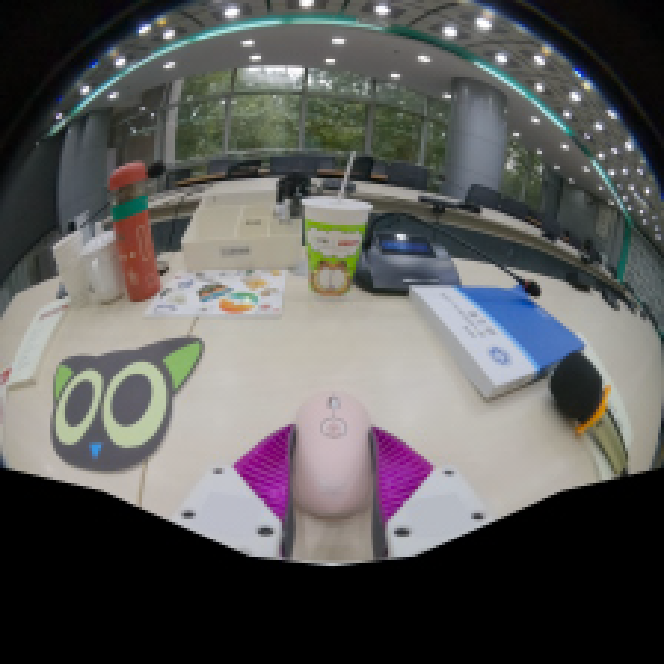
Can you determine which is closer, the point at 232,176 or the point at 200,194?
the point at 200,194

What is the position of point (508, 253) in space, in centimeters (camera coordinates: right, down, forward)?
(219.2, -96.8, 257.6)

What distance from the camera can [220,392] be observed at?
22.3 centimetres

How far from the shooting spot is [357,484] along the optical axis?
125 mm

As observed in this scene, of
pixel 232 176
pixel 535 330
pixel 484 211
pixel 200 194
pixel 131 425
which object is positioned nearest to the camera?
pixel 131 425

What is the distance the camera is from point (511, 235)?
4.991 ft

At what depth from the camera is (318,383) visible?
245mm

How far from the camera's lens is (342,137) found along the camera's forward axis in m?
3.923

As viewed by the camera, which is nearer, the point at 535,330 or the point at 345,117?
the point at 535,330

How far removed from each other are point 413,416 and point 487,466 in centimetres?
8.9

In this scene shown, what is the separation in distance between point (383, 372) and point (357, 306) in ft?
0.406

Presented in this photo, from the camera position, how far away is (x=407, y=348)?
0.978ft

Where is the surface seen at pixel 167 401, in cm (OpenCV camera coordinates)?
(-15.5, 6.6, 20.2)

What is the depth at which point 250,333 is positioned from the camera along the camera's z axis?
0.294 metres

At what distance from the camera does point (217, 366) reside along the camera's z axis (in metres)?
0.248

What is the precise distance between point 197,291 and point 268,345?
174 millimetres

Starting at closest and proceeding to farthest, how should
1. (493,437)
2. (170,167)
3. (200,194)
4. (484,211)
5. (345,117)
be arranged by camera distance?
(493,437) → (200,194) → (484,211) → (170,167) → (345,117)

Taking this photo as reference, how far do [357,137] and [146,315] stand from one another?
207.22 inches

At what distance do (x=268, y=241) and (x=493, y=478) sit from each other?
44.4 centimetres

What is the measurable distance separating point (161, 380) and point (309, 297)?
0.228 meters

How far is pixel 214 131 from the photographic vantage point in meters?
3.230

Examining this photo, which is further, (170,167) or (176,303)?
(170,167)

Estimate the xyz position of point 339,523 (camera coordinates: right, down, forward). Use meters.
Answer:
(0.005, 0.132, 0.142)
